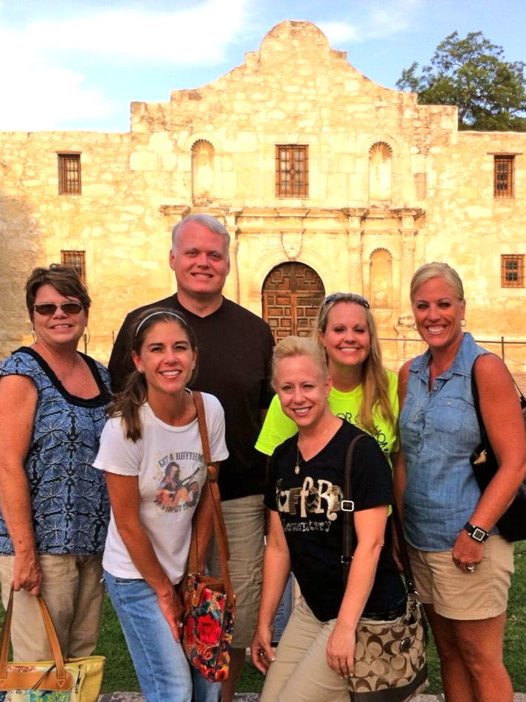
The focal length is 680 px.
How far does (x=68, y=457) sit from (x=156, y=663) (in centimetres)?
93

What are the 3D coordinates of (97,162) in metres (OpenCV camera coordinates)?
(-4.27, -4.86, 17.56)

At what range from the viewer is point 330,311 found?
3.22 meters

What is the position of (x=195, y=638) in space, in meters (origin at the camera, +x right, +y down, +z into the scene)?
(-0.27, 1.15, 2.74)

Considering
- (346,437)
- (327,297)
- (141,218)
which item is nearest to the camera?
(346,437)

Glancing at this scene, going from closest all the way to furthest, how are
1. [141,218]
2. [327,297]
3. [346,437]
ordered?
[346,437] < [327,297] < [141,218]

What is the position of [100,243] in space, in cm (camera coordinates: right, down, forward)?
(-421, -278, 1766)

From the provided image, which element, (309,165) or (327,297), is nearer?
(327,297)

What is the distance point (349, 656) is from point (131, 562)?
93 centimetres

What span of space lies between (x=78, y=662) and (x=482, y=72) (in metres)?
33.0

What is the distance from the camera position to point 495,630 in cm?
304

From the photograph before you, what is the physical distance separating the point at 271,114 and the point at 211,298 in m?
15.1

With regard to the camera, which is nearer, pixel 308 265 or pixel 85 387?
pixel 85 387

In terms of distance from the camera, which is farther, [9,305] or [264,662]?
[9,305]

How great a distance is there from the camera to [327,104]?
57.7ft

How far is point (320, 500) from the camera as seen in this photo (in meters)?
2.68

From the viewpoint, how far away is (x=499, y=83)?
30734mm

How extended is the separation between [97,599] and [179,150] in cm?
1568

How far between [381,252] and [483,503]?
618 inches

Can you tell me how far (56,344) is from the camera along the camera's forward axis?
10.4 ft

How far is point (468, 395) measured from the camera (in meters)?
3.03

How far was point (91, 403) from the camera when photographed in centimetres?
314

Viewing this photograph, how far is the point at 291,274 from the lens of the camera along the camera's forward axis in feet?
59.1
